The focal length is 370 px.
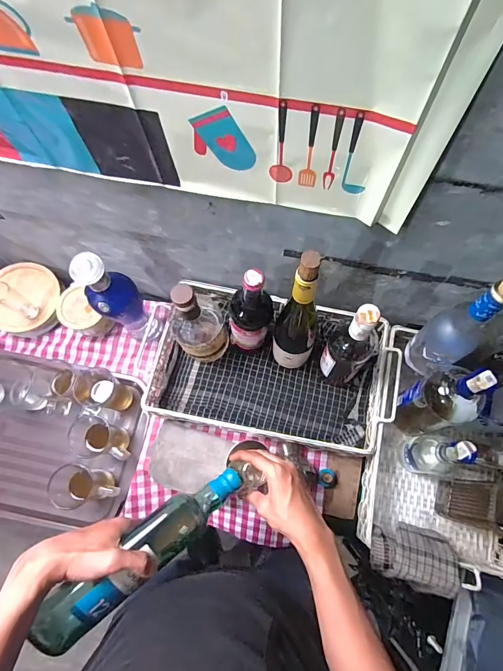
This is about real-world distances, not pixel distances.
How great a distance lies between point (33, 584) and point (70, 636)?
0.363ft

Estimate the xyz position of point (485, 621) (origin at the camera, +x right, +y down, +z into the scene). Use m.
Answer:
(0.450, 0.550, 0.654)

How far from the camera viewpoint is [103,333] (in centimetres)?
81.6

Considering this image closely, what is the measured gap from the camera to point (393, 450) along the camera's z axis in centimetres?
67.2

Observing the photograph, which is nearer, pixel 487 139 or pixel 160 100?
pixel 487 139

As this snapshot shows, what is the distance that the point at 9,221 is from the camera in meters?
0.678

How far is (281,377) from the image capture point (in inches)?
28.50

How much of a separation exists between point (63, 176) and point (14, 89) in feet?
0.370

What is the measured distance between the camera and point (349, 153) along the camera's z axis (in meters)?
0.377

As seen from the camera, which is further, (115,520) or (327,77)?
(115,520)

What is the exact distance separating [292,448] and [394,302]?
319 millimetres

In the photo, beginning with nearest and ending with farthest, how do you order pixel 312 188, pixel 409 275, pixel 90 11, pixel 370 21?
pixel 370 21
pixel 90 11
pixel 312 188
pixel 409 275

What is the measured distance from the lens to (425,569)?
52.0 centimetres

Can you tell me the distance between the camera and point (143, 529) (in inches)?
17.49

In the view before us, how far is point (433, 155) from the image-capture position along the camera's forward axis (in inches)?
13.71

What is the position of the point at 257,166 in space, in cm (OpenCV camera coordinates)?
(0.8, -18.8, 42.2)

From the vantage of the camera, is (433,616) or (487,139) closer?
(487,139)

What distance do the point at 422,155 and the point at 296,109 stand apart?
12.9 centimetres

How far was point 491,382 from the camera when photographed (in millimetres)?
440

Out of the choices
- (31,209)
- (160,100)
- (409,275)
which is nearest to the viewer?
(160,100)

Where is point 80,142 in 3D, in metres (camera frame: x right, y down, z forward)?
(-0.202, -0.227, 0.458)

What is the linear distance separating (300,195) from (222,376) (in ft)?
1.288

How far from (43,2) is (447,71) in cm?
32.7
